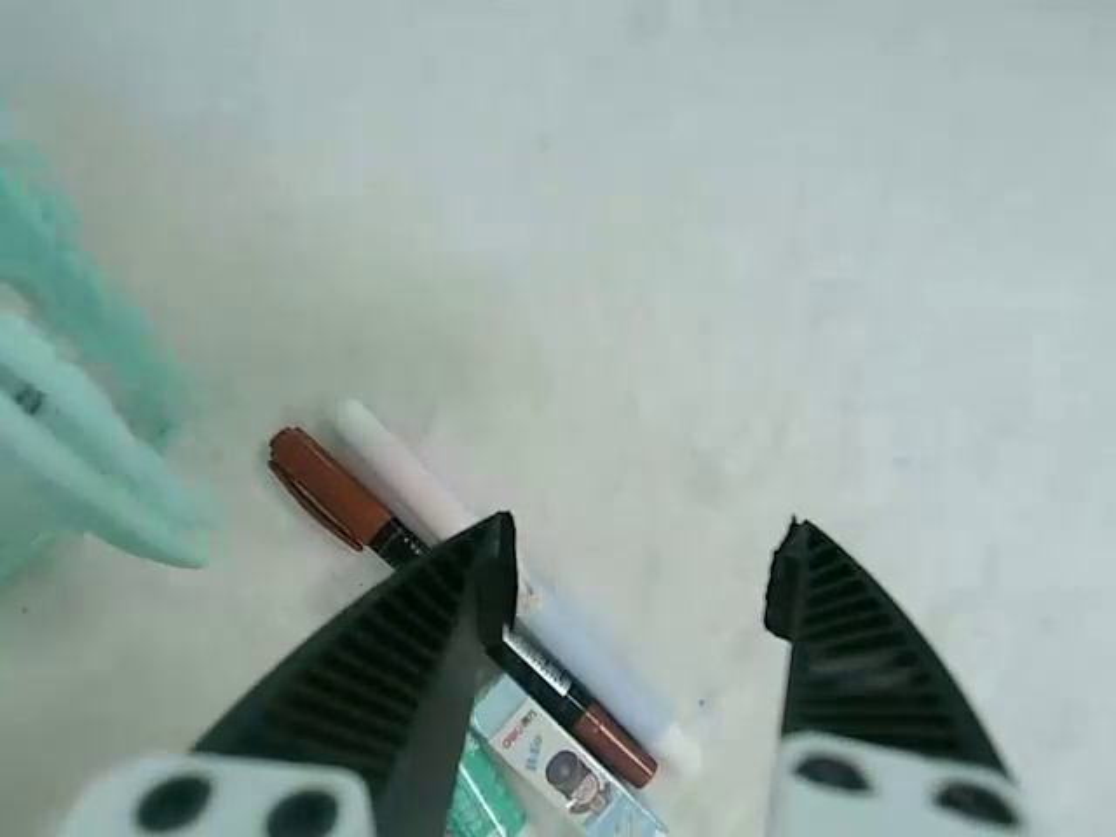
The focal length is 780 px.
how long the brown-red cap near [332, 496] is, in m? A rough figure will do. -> 0.04
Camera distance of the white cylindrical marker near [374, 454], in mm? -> 234
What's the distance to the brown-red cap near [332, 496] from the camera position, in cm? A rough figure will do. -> 23
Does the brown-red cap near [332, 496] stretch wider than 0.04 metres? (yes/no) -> no
